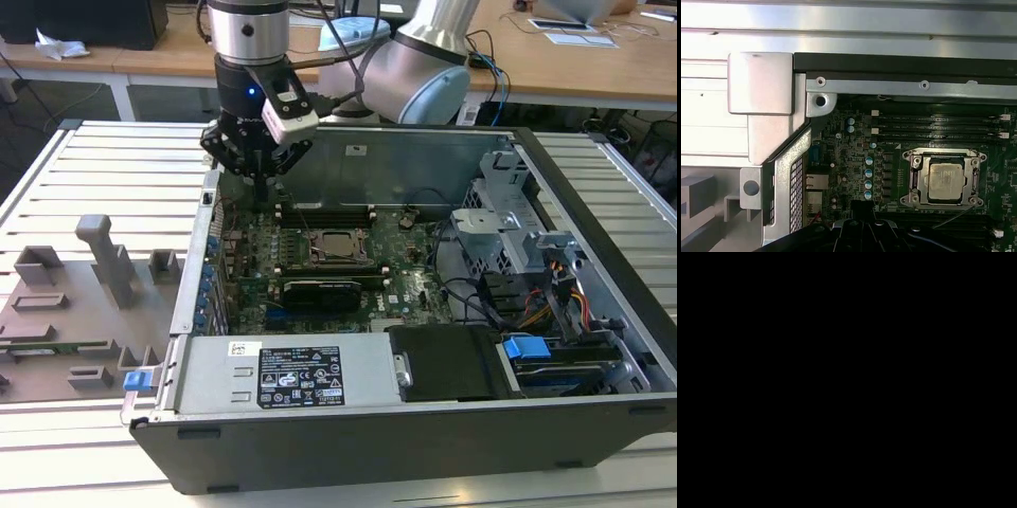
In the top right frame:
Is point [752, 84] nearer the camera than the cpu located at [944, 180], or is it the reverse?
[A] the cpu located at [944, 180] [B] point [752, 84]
[B] point [752, 84]
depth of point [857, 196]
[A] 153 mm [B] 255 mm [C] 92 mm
[B] 255 mm
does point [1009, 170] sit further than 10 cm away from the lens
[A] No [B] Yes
[B] Yes
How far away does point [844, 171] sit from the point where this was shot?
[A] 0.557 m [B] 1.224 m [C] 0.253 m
[C] 0.253 m
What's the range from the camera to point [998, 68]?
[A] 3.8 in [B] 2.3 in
[A] 3.8 in
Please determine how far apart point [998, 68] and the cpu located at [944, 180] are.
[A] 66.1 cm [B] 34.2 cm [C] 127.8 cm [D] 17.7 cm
[D] 17.7 cm
